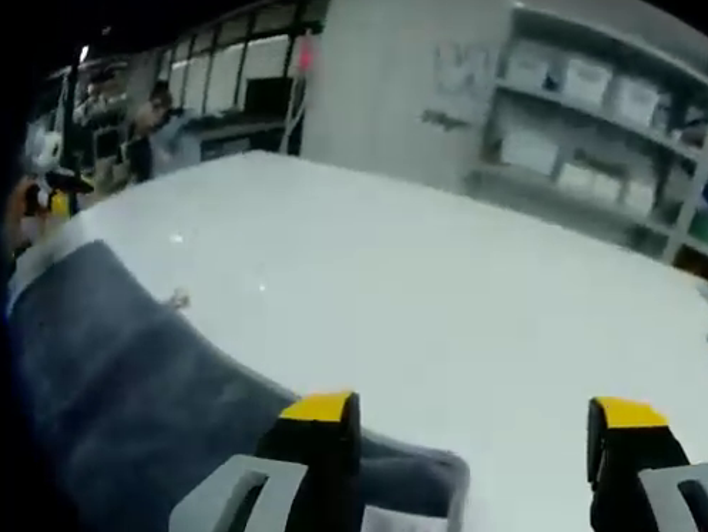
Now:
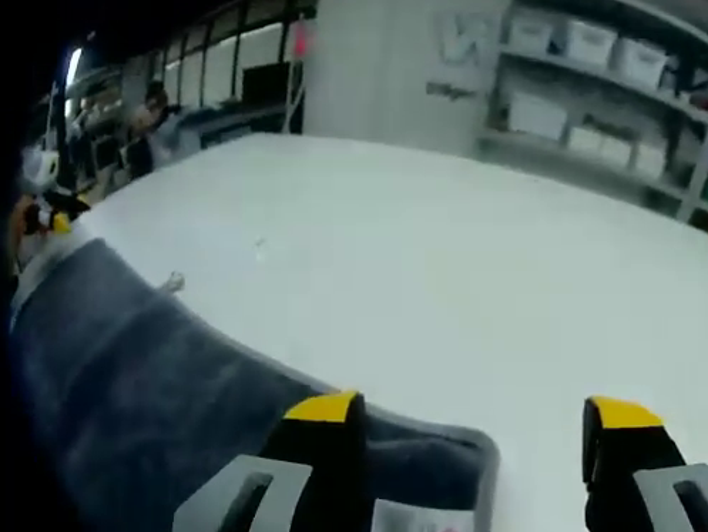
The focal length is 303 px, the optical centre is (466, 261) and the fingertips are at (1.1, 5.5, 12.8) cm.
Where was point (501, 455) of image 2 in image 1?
[472, 473]
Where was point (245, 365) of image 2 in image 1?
[245, 384]
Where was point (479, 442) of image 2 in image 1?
[454, 463]
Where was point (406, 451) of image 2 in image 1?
[390, 467]
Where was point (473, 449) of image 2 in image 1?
[448, 468]
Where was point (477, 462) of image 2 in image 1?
[452, 478]
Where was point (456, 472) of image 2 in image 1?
[433, 486]
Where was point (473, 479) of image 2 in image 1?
[448, 492]
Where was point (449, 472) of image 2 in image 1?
[427, 486]
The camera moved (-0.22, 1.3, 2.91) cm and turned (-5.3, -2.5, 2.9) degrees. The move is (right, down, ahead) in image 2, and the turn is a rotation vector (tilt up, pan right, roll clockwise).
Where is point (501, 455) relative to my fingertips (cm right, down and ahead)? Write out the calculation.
In image 1: (472, 473)
Lens distortion: too large to triangulate
Depth ≈ 16.3 cm
Right of the camera ≈ 2.2 cm
Down from the camera ≈ 12.3 cm
Offset = (right, down, depth) - fingertips = (2.2, 12.3, 16.3) - (1.1, 5.5, 12.8) = (1.1, 6.8, 3.5) cm
Between the fingers? no
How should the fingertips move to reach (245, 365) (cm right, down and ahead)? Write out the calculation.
In image 1: (245, 384)
Lens distortion: too large to triangulate
Depth ≈ 17.0 cm
Right of the camera ≈ -16.4 cm
Down from the camera ≈ 7.7 cm
Offset = (right, down, depth) - fingertips = (-16.4, 7.7, 17.0) - (1.1, 5.5, 12.8) = (-17.5, 2.2, 4.2) cm
Between the fingers? no
